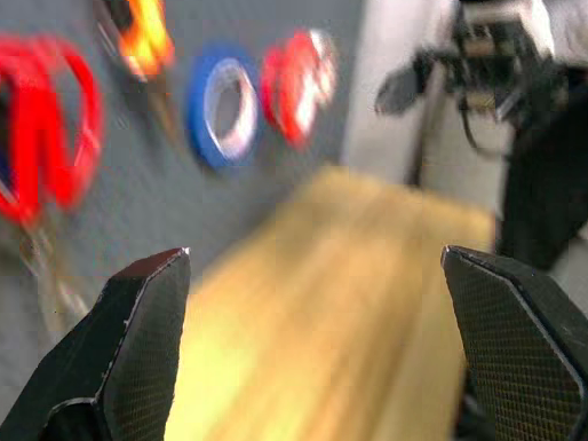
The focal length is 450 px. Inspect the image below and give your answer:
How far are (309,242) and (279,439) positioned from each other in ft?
0.864

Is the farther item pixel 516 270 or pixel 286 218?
pixel 286 218

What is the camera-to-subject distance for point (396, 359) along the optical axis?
43.7cm

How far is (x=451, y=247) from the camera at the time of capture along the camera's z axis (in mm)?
107

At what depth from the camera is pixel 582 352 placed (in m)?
0.065

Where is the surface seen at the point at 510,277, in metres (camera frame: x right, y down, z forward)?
(0.038, 0.010, 0.081)

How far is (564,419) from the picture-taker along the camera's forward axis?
64 mm

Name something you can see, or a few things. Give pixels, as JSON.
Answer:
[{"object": "scissors", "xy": [18, 131]}]

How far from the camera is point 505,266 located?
8.5 centimetres

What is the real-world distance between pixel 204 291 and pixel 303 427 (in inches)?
6.86

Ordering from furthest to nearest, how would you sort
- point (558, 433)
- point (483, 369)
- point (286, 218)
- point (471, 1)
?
point (286, 218), point (471, 1), point (483, 369), point (558, 433)

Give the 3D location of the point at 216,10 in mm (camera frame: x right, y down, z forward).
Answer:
(-67, -181, 386)

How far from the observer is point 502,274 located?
83 mm

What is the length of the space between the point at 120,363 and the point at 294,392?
354 mm

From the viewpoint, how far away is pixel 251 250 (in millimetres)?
536

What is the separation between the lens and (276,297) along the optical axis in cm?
48.6

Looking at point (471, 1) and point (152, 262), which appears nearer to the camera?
point (152, 262)

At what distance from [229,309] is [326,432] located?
155 mm
